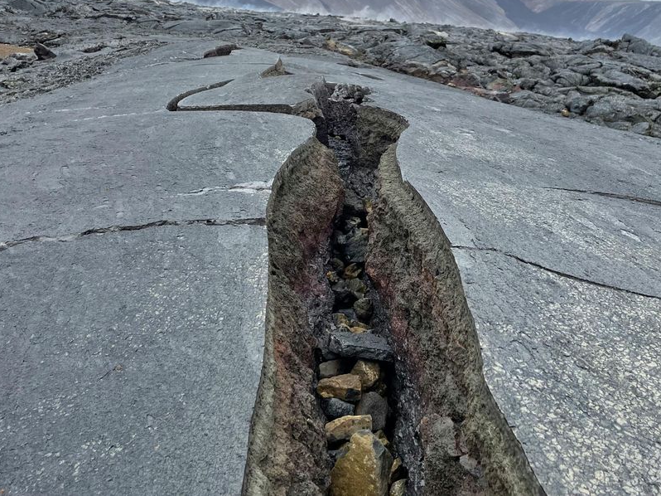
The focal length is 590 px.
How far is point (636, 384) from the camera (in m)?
1.321
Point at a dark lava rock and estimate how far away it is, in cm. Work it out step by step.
Position in the image: (360, 346)
Endpoints: (328, 340), (392, 352)
Span in pixels = sqrt((392 - 328)^2 + (352 - 340)^2) = 65 px
True span: about 20.0 cm
Distance from the camera = focal length * true span / span in pixels = 590 * 20.0 / 65 = 181.5 cm
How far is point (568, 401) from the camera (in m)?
1.269
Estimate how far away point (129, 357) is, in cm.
137.8
